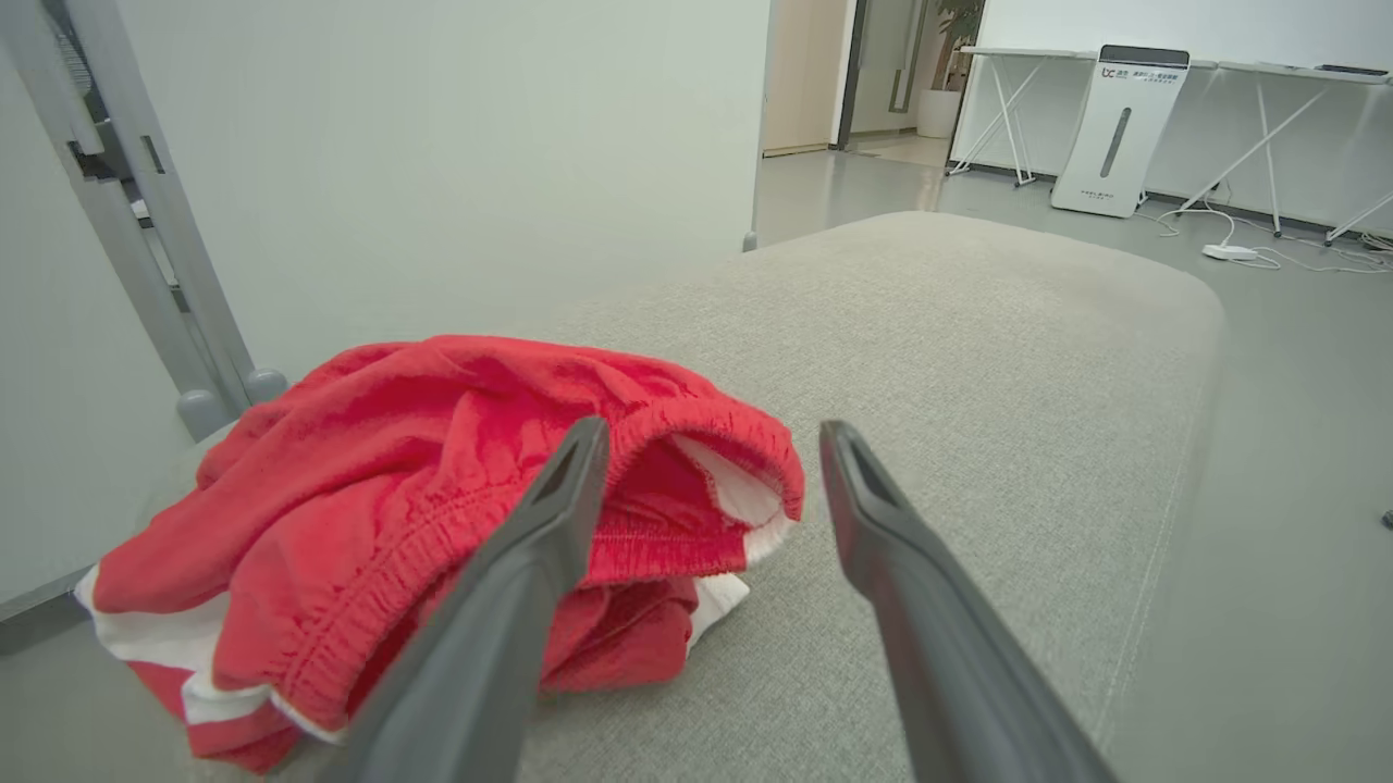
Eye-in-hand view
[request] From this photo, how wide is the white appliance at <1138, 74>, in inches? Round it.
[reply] about 13 in
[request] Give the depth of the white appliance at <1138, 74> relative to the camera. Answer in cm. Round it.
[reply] about 212 cm
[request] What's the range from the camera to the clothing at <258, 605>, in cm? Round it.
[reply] about 14 cm
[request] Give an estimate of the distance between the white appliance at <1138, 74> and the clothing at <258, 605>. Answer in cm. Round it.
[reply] about 311 cm
